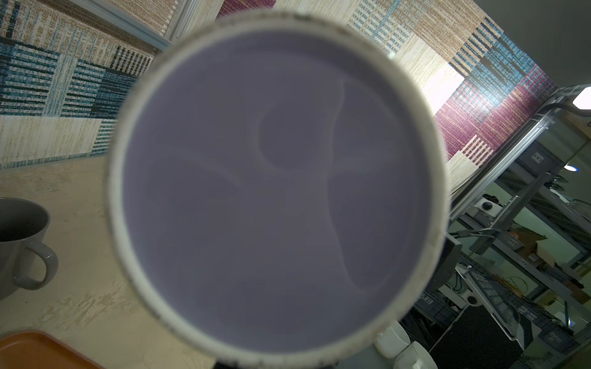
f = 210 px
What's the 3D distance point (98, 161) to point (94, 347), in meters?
~0.491 meters

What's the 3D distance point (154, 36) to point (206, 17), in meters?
~0.177 meters

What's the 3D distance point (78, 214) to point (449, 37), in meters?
~1.017 meters

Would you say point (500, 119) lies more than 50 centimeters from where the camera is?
Yes.

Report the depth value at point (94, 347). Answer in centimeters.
Roughly 31.6 centimeters from the viewpoint.

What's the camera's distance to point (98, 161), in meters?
I'd say 0.614 meters.

